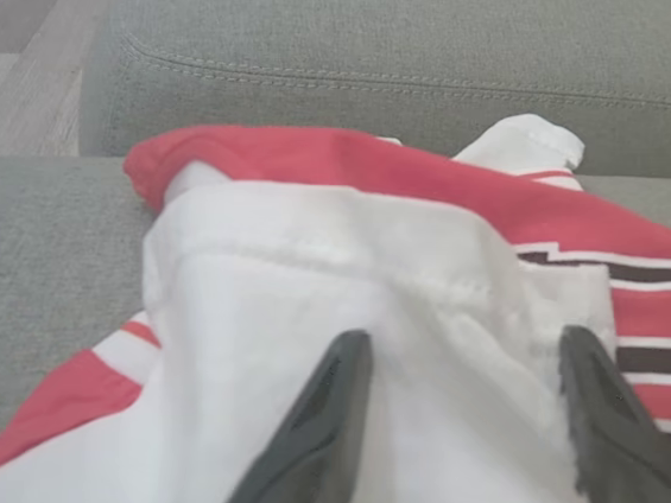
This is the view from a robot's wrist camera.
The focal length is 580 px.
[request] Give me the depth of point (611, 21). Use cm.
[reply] 41.2
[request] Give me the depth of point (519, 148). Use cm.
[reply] 24.6
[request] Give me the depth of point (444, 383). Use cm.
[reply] 9.9
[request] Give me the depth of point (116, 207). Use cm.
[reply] 21.3
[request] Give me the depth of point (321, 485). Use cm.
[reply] 7.7
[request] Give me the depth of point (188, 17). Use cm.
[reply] 38.8
